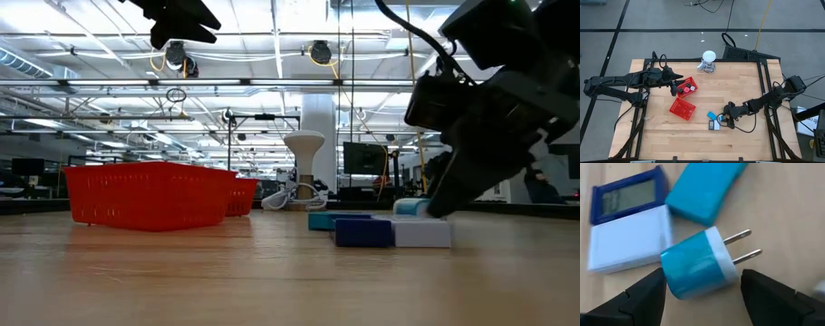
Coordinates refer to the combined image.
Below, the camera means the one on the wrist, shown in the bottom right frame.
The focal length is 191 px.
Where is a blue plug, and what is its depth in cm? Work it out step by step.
Pixel: (698, 265)
Endpoints: (700, 231), (722, 286)
Apparent size = sqrt((722 - 700)^2 + (286 - 231)^2) = 59 px
Real size ≈ 3.1 cm
Distance from the camera = focal length * real size / apparent size = 191 * 3.1 / 59 = 10.0 cm
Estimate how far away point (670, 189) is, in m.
0.153
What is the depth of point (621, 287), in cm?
13.6
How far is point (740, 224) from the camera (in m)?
0.126
